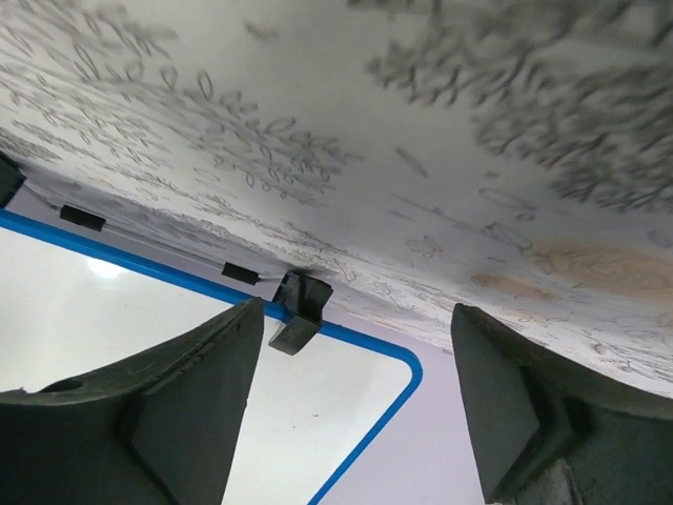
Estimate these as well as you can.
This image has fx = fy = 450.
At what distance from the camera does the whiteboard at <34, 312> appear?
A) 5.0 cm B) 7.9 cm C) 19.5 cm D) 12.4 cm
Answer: C
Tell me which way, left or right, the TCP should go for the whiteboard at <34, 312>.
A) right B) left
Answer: B
